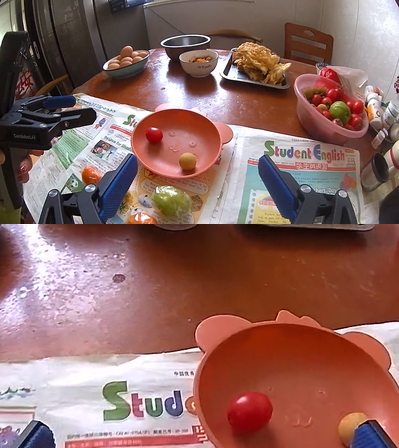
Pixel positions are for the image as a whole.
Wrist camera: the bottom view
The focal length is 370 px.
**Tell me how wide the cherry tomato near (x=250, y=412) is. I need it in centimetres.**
3.0 centimetres

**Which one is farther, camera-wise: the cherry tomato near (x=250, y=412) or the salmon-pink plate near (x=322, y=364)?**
The salmon-pink plate

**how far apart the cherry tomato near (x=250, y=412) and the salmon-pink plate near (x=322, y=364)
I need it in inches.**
3.5 inches

